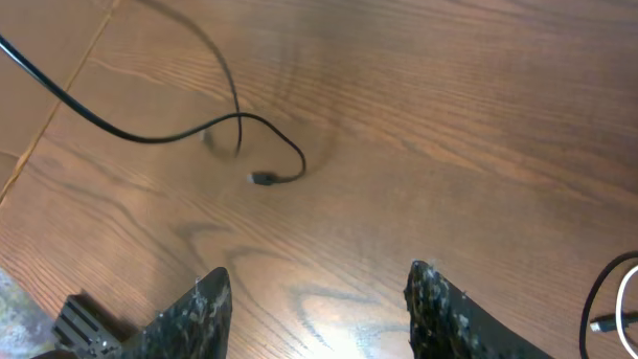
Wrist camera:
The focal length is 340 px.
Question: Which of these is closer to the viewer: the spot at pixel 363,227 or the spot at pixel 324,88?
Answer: The spot at pixel 363,227.

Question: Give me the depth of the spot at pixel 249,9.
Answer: 60.4 centimetres.

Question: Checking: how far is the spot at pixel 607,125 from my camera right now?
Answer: 35.6 centimetres.

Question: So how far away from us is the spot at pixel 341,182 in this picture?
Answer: 44.2 centimetres.

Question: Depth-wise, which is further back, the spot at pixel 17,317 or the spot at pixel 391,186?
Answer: The spot at pixel 17,317.

